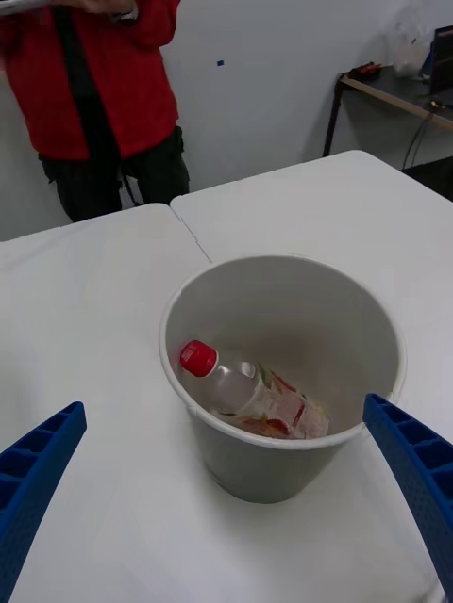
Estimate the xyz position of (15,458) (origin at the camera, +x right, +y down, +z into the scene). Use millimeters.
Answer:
(-61, 46, 108)

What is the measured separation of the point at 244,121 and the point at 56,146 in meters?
1.057

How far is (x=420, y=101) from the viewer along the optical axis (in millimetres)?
1579

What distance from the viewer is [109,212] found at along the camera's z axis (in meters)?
1.222

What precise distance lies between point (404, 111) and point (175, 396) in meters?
2.429

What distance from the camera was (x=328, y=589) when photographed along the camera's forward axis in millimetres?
376

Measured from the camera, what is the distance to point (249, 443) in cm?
26.0

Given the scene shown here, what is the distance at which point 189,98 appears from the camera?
1612mm

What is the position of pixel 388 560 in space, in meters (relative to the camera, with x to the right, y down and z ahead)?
(0.177, 0.275, 0.392)

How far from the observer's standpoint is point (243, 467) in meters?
0.321

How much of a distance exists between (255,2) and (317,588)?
1869 millimetres

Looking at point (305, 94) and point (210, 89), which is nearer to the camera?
point (210, 89)

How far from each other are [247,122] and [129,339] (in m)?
1.564

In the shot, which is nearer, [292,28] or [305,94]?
[292,28]

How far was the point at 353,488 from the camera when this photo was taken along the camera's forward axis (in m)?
0.442

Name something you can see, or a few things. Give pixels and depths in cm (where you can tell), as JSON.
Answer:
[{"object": "gray tapered bin", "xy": [283, 461], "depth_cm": 28.3}, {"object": "small clear red-capped plastic bottle", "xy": [253, 396]}]

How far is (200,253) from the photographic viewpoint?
0.744 metres

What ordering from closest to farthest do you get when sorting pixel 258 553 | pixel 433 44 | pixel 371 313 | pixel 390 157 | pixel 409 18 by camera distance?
pixel 371 313
pixel 258 553
pixel 433 44
pixel 409 18
pixel 390 157
